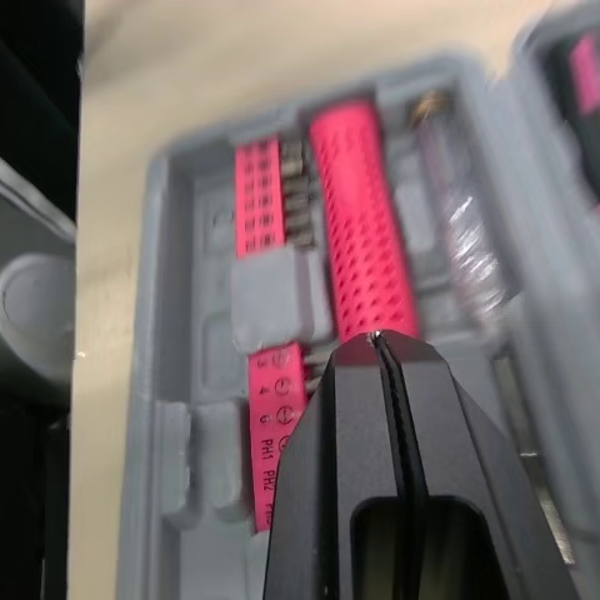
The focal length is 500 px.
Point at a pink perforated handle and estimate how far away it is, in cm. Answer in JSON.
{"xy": [373, 290], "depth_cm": 13.4}
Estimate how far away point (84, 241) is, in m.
0.207
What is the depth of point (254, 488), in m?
0.125
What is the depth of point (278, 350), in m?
0.138
